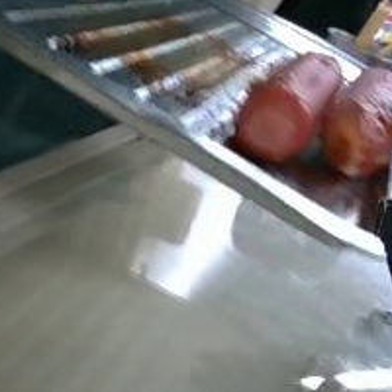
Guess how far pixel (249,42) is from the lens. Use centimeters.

29.2

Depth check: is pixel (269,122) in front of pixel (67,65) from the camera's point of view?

No.

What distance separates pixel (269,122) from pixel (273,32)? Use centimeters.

14.5

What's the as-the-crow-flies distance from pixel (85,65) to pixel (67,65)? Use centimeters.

1.1

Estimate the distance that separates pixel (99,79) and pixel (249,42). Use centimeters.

11.7

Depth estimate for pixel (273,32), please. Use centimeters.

35.7

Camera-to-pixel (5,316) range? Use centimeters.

25.2

